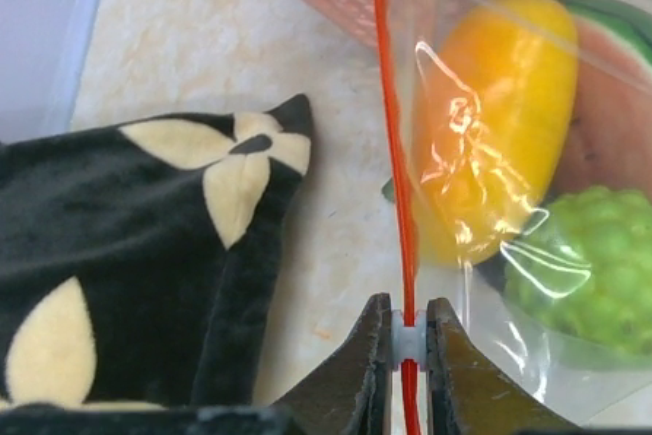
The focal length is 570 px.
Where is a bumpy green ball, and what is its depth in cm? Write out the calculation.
Pixel: (598, 267)
Opposite edges: (579, 336), (637, 191)
Span in the image = sqrt((637 - 579)**2 + (336 - 191)**2) = 156 px
Real span ~ 6.4 cm
Distance from the camera = focal length * real span / span in the image = 570 * 6.4 / 156 = 23.4 cm
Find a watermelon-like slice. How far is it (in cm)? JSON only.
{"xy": [638, 136], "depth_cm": 23.6}
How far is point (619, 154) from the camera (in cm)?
24.1
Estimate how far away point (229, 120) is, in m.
0.42
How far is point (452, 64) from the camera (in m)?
0.22
